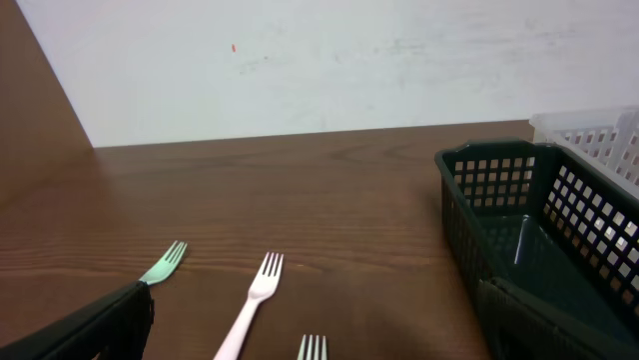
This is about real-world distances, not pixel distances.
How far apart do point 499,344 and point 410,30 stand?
520mm

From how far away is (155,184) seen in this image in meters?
0.51

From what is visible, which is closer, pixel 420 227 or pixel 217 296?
pixel 217 296

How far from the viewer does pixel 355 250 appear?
345 mm

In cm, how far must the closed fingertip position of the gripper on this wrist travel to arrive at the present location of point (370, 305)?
20.9

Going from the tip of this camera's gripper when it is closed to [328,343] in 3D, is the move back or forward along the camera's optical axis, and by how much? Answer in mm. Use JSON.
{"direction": "forward", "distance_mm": 163}

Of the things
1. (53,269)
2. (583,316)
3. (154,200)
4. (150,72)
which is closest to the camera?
(583,316)

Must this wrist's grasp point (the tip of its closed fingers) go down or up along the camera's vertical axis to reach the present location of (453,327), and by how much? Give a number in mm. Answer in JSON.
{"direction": "down", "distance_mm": 85}

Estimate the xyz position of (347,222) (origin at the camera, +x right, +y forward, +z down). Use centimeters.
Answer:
(3.1, 38.6, 5.0)

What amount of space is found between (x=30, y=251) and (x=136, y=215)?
0.12m

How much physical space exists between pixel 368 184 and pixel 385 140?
144mm

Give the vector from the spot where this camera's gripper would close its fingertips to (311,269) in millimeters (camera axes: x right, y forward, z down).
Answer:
(-10, 233, 56)

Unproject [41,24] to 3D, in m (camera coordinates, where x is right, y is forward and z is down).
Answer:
(-0.472, 0.541, -0.263)

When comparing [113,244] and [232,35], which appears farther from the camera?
[232,35]

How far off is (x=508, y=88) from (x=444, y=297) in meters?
0.43

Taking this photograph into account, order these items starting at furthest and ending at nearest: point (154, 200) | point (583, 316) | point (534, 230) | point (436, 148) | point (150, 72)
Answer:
point (150, 72)
point (436, 148)
point (154, 200)
point (534, 230)
point (583, 316)

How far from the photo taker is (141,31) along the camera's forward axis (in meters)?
0.54

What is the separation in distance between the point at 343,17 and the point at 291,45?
0.10 meters

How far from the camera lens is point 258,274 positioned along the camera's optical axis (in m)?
0.33

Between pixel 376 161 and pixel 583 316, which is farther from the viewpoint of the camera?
pixel 376 161

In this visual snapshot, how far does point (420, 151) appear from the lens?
522 millimetres

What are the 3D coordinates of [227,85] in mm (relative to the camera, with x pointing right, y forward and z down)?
(-169, 579, -170)

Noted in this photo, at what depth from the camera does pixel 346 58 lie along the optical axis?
0.54m

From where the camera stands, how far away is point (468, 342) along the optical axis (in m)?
0.25

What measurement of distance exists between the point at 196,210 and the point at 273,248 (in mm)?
145

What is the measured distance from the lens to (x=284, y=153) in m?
0.56

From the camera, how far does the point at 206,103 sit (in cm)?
60.0
